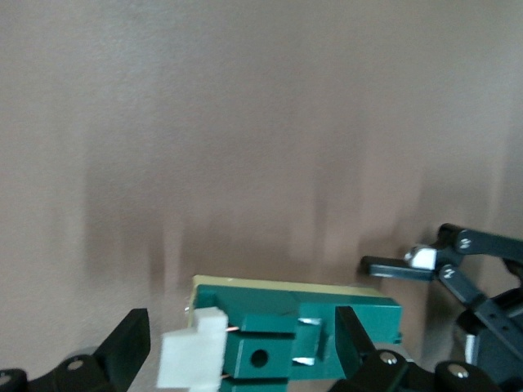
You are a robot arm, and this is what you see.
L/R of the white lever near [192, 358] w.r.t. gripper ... left
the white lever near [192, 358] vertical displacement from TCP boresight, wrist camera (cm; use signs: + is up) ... -0.4
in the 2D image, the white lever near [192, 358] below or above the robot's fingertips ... below
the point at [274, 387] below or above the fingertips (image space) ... below
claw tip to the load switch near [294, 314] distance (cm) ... 3.1
